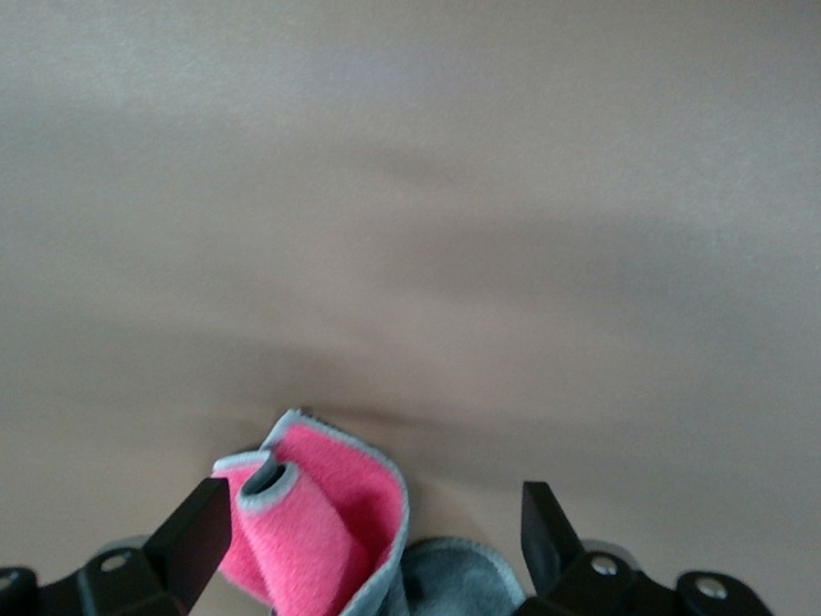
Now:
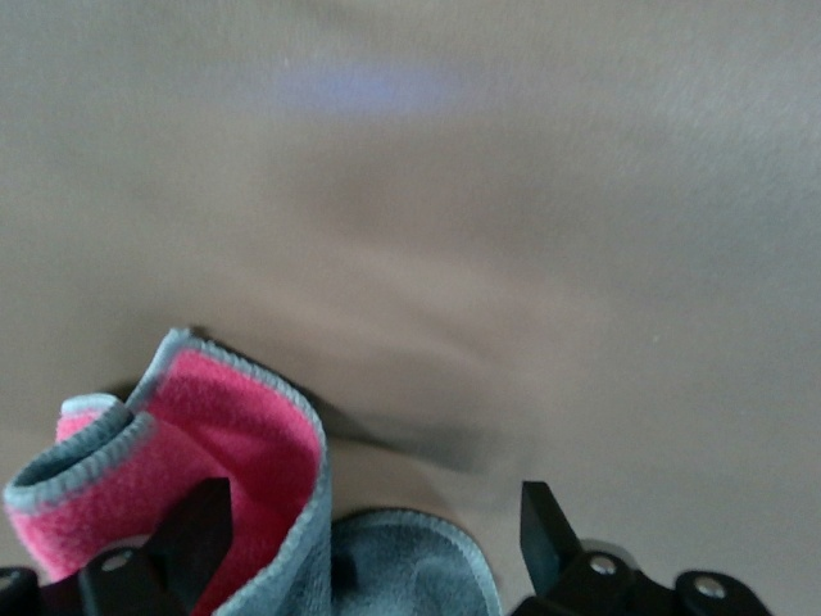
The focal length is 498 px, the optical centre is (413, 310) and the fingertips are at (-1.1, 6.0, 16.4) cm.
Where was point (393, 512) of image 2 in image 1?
[443, 539]
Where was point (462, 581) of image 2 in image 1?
[499, 597]
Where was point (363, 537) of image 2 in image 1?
[423, 559]
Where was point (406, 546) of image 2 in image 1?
[456, 560]
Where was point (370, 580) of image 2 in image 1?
[433, 589]
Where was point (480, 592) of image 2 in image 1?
[513, 606]
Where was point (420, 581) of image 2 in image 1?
[469, 589]
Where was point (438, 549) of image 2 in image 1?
[479, 563]
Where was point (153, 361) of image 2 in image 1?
[274, 433]
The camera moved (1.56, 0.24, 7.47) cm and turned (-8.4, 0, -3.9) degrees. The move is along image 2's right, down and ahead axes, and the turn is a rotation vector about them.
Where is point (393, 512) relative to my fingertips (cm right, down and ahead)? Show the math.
In image 1: (443, 539)
Lens distortion: small
Corrected for the turn = (443, 539) rotated by (8.4, 0, 3.9) degrees = (429, 457)
Parallax in y = 457 - 512 = -55 px
Pixels from centre = 457 - 310 = 147 px
Depth = (focal length × move down - pixels from centre × move ahead) / parallax = (498 × 0.24 - 147 × 7.47) / (-55) = (119.52 - 1098.09) / (-55) = -978.57 / (-55) = 17.8 cm
Right of the camera = (x - centre x) × depth / focal length = (393 - 413) × 17.8 / 498 = -0.7 cm
Down from the camera = (y - centre y) × depth / focal length = (512 - 310) × 17.8 / 498 = 7.2 cm
From the fingertips = (right, down, depth) - fingertips = (-0.7, 7.2, 17.8) - (-1.1, 6.0, 16.4) = (0.4, 1.2, 1.4) cm
Between the fingers? maybe
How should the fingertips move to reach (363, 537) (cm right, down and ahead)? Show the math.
In image 1: (423, 559)
Lens distortion: small
Corrected for the turn = (423, 559) rotated by (8.4, 0, 3.9) degrees = (409, 474)
Parallax in y = 474 - 537 = -63 px
Pixels from centre = 474 - 310 = 164 px
Depth = (focal length × move down - pixels from centre × move ahead) / parallax = (498 × 0.24 - 164 × 7.47) / (-63) = (119.52 - 1225.08) / (-63) = -1105.56 / (-63) = 17.5 cm
Right of the camera = (x - centre x) × depth / focal length = (363 - 413) × 17.5 / 498 = -1.8 cm
Down from the camera = (y - centre y) × depth / focal length = (537 - 310) × 17.5 / 498 = 8.0 cm
From the fingertips = (right, down, depth) - fingertips = (-1.8, 8.0, 17.5) - (-1.1, 6.0, 16.4) = (-0.7, 2.0, 1.1) cm
Between the fingers? no
